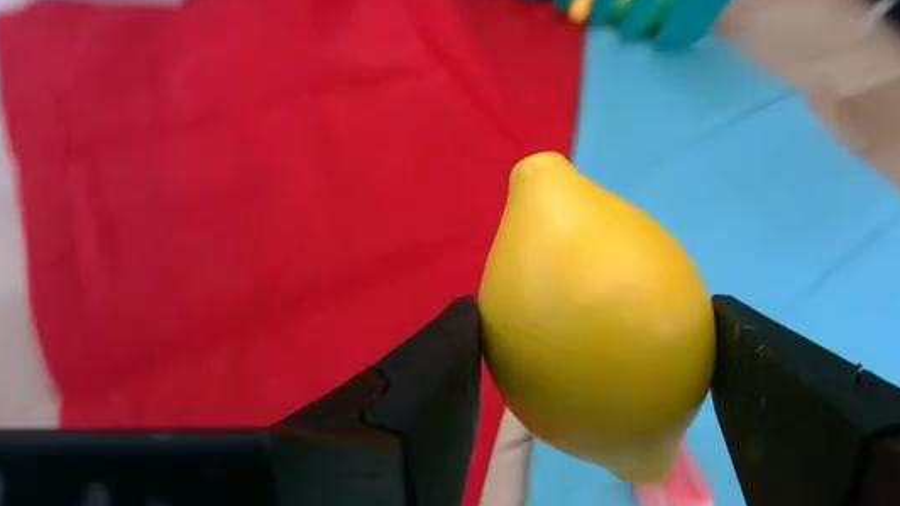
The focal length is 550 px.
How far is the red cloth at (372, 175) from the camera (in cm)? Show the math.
Physical span: about 24.3 cm
Endpoints: (26, 225), (567, 148)
Span in pixels = sqrt((567 - 26)^2 + (225 - 148)^2) = 546 px
Distance from the camera = focal length * physical span / span in pixels = 550 * 24.3 / 546 = 24.5 cm
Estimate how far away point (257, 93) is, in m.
0.275
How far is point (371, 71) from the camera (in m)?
0.305
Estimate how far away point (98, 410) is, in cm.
17.9
